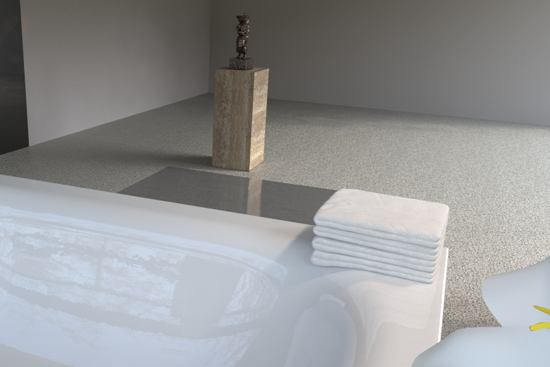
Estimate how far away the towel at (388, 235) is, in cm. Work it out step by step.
Opposite edges: (313, 221), (443, 242)
Physical size ~ 36.0 cm
Size in the image = sqrt((443 - 313)**2 + (242 - 221)**2) = 132 px
Focal length ~ 610 px
Distance = focal length * physical size / size in the image = 610 * 36.0 / 132 = 166.4 cm
